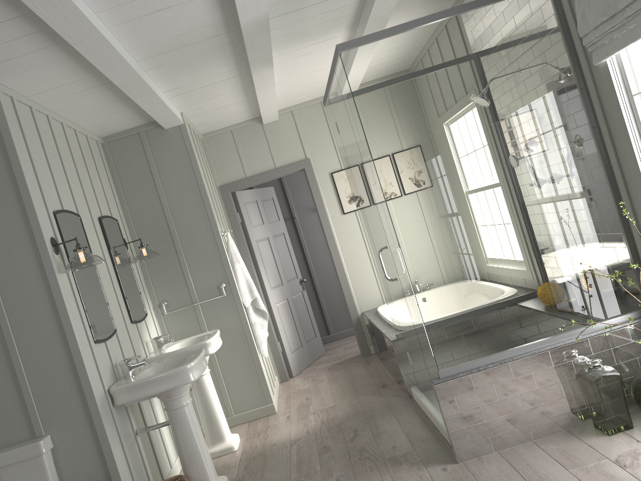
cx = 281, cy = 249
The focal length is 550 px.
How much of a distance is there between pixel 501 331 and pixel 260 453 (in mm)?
2005

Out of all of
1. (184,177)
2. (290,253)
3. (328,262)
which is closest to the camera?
(184,177)

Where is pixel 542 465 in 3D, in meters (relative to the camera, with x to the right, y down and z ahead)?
(1.28, 1.06, 2.72)

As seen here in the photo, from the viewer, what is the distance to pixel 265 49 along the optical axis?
3676 mm

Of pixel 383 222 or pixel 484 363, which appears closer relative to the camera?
pixel 484 363

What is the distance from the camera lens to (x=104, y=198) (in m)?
4.47

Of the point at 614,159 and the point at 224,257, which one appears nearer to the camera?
the point at 614,159

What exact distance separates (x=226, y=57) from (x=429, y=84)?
1542 millimetres

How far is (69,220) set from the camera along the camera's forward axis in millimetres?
3556

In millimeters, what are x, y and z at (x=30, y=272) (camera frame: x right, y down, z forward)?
(-1426, 134, 3146)

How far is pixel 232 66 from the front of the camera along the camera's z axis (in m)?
4.11

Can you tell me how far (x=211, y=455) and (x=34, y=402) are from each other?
1574 mm

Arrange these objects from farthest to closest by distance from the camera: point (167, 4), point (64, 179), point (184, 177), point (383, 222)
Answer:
point (184, 177) → point (64, 179) → point (383, 222) → point (167, 4)

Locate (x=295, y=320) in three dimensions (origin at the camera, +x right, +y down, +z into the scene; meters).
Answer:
(0.15, 0.81, 6.28)

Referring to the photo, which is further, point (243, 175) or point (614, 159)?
point (243, 175)

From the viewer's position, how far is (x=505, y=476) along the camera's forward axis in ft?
8.92

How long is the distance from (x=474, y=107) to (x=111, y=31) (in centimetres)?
200

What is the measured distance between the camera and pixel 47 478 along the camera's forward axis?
3.05 metres

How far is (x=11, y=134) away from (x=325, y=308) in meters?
4.82

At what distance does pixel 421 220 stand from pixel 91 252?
2191mm

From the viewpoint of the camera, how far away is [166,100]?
427 centimetres

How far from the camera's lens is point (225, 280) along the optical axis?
490 cm

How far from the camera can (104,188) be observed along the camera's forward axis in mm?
4510
